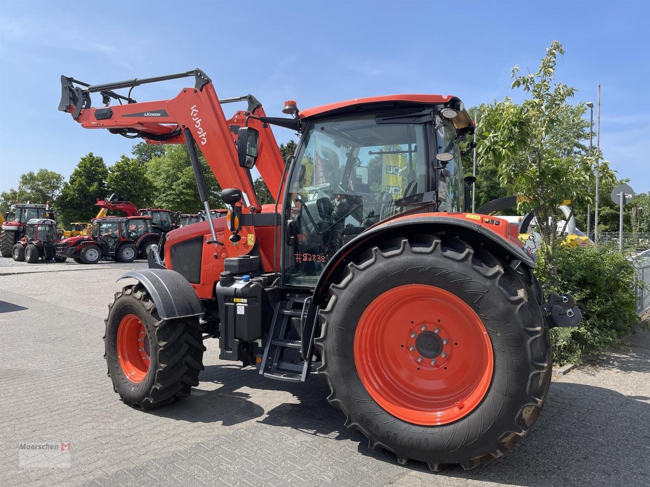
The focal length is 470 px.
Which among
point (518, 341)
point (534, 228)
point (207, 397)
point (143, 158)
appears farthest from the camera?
point (143, 158)

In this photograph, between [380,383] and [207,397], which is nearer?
[380,383]

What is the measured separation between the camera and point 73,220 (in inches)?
1645

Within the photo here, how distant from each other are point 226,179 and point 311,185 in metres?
1.15

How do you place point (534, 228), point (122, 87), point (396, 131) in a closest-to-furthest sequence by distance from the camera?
1. point (396, 131)
2. point (122, 87)
3. point (534, 228)

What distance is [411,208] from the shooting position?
11.8 ft

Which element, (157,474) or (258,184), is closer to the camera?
(157,474)

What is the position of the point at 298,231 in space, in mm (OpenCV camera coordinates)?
(-227, -108, 4059)

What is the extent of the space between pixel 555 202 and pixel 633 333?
2.75 meters

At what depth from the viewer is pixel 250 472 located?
306 centimetres

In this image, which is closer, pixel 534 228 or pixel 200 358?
pixel 200 358

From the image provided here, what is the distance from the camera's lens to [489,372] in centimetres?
293

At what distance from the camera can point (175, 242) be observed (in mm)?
5051

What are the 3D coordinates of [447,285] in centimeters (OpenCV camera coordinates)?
(79, 27, 300)

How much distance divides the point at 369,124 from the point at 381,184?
1.61 ft

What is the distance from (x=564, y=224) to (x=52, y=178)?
220 ft

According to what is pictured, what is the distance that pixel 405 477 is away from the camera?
118 inches

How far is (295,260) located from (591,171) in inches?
163

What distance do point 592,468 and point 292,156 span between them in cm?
319

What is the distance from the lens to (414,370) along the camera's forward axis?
10.7 ft

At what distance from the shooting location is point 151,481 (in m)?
2.97

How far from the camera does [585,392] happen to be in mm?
4609

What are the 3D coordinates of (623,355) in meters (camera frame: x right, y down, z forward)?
(3.81, 1.43, 5.96)
